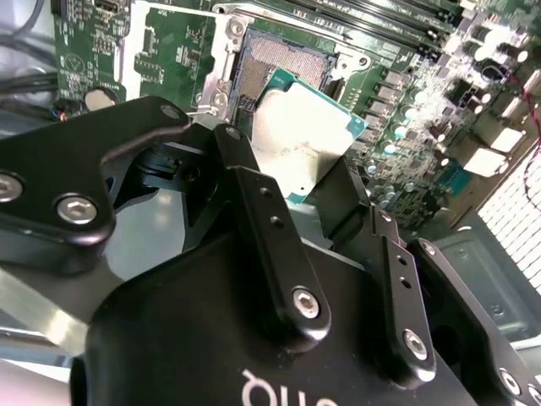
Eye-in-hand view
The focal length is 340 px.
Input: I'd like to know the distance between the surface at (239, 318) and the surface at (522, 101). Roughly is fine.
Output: approximately 24 cm
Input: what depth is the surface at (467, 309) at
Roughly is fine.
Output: approximately 10 cm
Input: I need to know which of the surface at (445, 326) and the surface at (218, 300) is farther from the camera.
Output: the surface at (445, 326)
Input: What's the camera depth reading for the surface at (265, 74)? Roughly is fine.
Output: approximately 22 cm
